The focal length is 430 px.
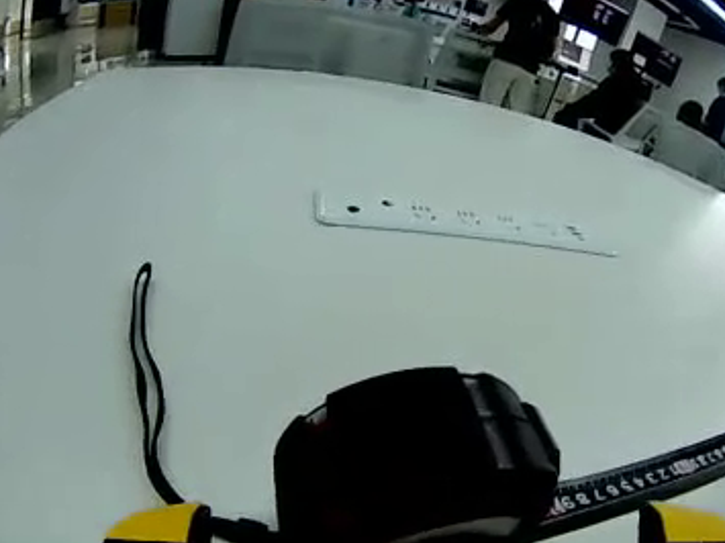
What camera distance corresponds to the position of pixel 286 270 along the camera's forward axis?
0.876 feet

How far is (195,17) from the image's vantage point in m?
3.873

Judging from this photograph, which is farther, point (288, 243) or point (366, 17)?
point (366, 17)

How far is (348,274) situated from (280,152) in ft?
0.682

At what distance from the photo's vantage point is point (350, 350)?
221 mm

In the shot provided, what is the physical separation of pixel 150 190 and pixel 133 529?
298mm

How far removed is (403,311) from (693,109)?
397.7 centimetres

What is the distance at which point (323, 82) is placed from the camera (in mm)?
742

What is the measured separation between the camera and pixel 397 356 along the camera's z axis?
0.223m

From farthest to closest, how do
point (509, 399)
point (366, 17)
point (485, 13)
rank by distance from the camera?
point (485, 13) → point (366, 17) → point (509, 399)

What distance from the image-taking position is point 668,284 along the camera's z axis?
36.1 centimetres

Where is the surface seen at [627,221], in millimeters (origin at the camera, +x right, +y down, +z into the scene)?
(342, -74, 485)

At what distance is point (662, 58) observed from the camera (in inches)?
120.95

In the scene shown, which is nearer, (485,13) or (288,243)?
(288,243)

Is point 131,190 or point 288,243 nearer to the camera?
point 288,243

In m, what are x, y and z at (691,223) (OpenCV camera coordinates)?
(0.564, -0.101, 0.591)

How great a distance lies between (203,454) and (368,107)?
1.915 feet

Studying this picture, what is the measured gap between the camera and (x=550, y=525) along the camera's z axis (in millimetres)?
148

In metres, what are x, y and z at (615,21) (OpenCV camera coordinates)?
(2.014, -2.249, 2.783)

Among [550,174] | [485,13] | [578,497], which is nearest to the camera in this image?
[578,497]

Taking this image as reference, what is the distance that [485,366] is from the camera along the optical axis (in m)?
0.226

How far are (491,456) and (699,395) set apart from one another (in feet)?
0.848

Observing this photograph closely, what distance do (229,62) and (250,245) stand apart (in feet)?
2.361
